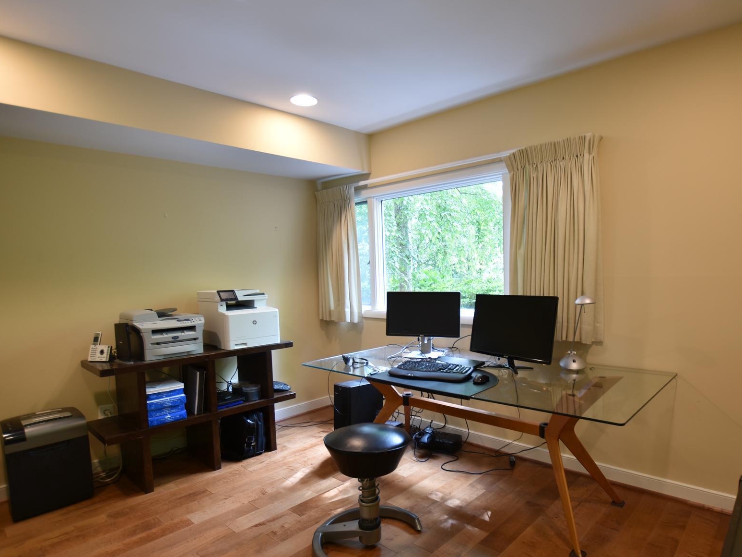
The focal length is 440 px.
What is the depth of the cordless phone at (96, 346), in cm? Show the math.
Opposite edges: (99, 331), (99, 362)
Actual span across the line of sight ≈ 19.0 cm
Span in the image = 362 - 331 = 31 px
Distance from the camera = focal length × actual span / span in the image = 440 × 19.0 / 31 = 269.7 cm
